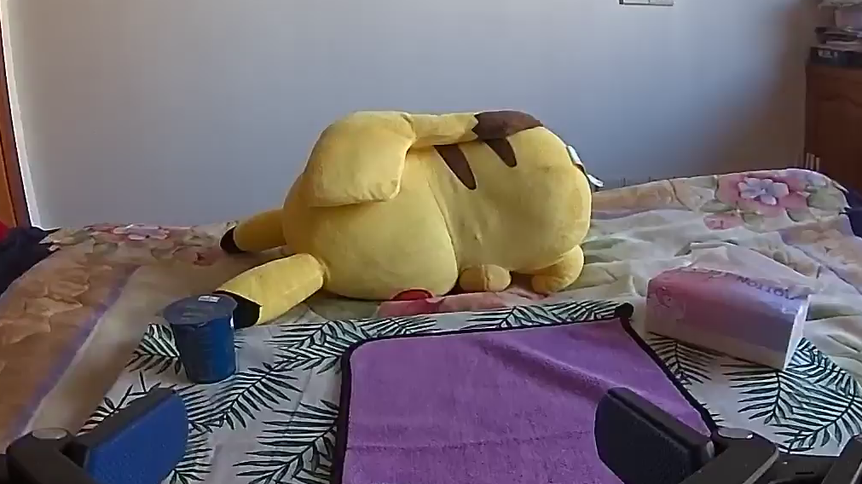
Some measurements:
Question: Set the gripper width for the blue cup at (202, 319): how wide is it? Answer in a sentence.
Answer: It's about 5.3 centimeters across.

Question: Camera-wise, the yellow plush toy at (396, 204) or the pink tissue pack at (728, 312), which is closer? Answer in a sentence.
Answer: The pink tissue pack is closer.

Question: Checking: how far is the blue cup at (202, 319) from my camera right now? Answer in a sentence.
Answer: That's 52.8 centimeters.

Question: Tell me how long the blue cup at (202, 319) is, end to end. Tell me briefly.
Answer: 7.9 centimeters end to end.

